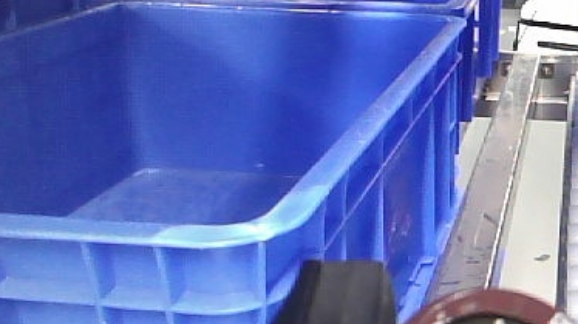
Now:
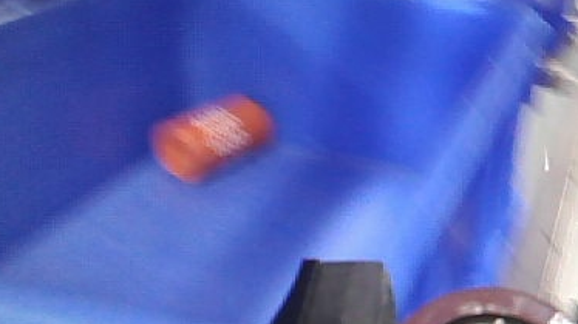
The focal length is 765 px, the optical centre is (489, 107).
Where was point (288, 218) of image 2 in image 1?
hidden
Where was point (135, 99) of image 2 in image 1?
[76, 130]
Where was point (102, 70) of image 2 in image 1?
[43, 99]
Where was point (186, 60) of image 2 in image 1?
[124, 95]
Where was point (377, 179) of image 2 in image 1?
hidden
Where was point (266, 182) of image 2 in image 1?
[211, 202]
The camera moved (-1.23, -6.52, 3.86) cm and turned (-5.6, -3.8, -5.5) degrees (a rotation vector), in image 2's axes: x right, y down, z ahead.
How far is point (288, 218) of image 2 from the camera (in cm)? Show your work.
In image 1: hidden, so can't triangulate
Estimated depth: about 57.9 cm
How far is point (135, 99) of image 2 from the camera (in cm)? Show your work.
In image 1: (76, 130)
Lens distortion: small
Corrected for the turn = (76, 130) rotated by (5.6, 3.8, 5.5) degrees = (141, 19)
Parallax in y = 19 - 99 = -80 px
Pixels from centre = 19 - 107 = -88 px
Depth = (focal length * move down - pixels from centre * move ahead) / parallax = (765 * (-6.52) - (-88) * 3.86) / (-80) = (-4987.8 - (-339.68)) / (-80) = -4648.12 / (-80) = 58.1 cm
